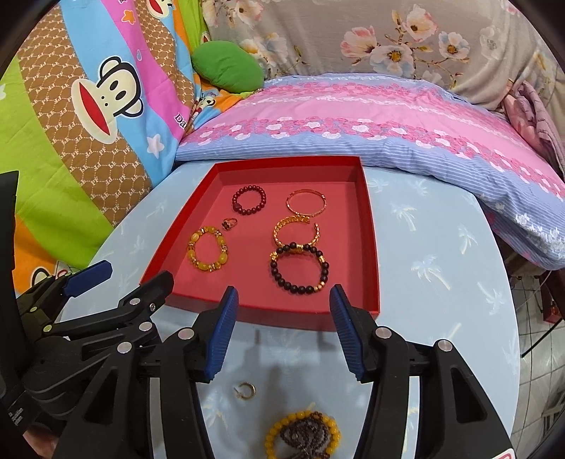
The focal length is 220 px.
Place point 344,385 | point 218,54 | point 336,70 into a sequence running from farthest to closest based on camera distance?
point 336,70 > point 218,54 > point 344,385

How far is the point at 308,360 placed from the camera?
0.17 meters

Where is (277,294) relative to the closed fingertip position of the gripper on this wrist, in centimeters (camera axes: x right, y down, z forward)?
(-0.7, 2.4, 9.6)

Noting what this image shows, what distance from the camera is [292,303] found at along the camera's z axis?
0.21 meters

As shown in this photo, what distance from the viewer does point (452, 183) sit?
29.1 centimetres

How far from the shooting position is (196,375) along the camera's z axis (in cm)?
6.1

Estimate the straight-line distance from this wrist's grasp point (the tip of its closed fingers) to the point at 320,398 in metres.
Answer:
0.11

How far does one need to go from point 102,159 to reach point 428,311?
57.0cm

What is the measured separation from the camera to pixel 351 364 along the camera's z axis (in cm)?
7.4

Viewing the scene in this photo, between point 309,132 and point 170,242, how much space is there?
1.120 feet

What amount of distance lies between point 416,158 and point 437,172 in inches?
1.79

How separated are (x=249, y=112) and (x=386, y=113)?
394 millimetres

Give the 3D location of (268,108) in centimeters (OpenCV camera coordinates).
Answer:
(-4.5, -38.5, 57.5)

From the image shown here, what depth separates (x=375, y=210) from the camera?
0.28m

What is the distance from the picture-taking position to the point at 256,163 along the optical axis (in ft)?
1.10

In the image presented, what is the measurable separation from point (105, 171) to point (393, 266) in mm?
513

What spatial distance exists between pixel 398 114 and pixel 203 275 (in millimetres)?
583

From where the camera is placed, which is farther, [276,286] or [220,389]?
[276,286]

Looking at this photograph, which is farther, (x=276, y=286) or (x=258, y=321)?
(x=276, y=286)

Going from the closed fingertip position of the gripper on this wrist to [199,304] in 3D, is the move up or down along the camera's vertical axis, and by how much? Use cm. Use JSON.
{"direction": "down", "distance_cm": 2.8}

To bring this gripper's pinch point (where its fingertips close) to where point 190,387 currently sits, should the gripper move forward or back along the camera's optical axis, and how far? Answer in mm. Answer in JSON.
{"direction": "back", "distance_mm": 79}

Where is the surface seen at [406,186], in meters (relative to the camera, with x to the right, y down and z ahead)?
(0.197, -0.082, 0.306)

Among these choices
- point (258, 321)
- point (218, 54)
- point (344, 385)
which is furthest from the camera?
point (218, 54)

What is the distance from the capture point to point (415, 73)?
679mm

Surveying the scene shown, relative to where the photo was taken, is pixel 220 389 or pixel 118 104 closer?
pixel 220 389

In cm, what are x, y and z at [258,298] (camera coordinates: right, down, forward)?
(-2.7, 6.4, 22.5)

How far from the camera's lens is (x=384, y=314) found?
0.19 metres
